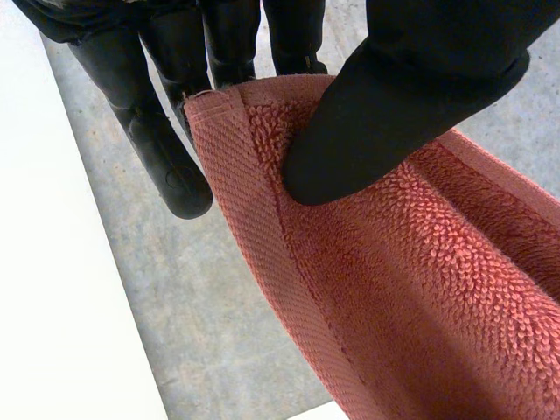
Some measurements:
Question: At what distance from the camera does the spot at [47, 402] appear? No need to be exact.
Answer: About 39 cm from the camera.

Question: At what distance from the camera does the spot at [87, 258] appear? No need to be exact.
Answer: About 56 cm from the camera.

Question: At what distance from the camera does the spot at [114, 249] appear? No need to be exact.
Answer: About 65 cm from the camera.

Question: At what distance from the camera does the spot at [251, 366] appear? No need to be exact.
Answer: About 63 cm from the camera.

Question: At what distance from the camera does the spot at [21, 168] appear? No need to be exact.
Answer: About 49 cm from the camera.

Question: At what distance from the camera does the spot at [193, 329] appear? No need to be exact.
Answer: About 64 cm from the camera.

